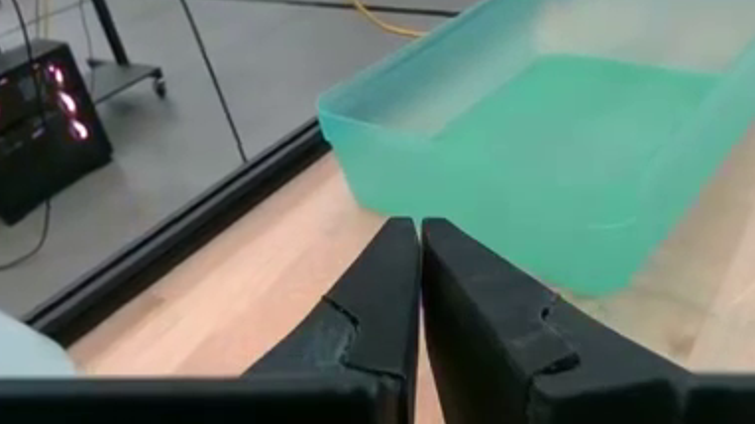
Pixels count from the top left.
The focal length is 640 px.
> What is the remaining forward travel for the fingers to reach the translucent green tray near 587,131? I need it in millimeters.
282 millimeters.
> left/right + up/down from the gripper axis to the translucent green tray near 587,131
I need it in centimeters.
13.4 centimeters to the right, then 8.5 centimeters down.
